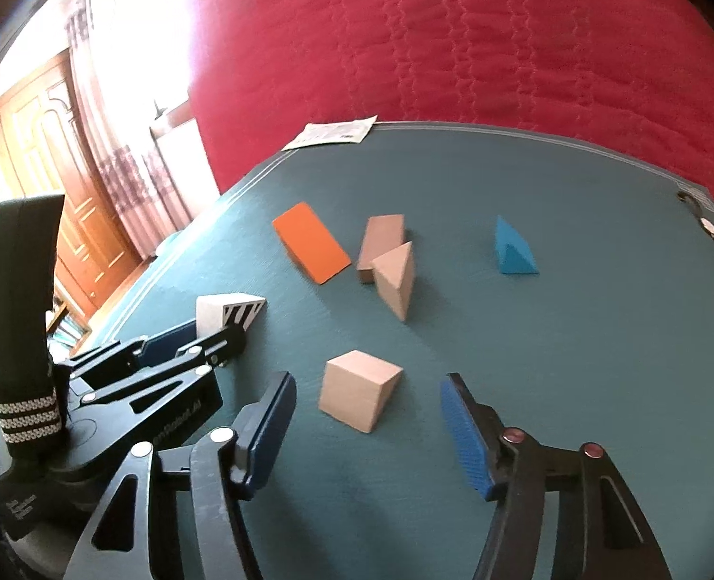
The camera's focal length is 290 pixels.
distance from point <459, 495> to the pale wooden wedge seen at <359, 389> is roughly 6.7 cm
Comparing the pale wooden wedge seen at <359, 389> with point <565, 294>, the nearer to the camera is the pale wooden wedge seen at <359, 389>.
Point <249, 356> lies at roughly 17.2 cm from the camera.
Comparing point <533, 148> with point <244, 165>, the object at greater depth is point <244, 165>.
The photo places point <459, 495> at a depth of 9.6 cm.
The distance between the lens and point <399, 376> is 13.8 cm.
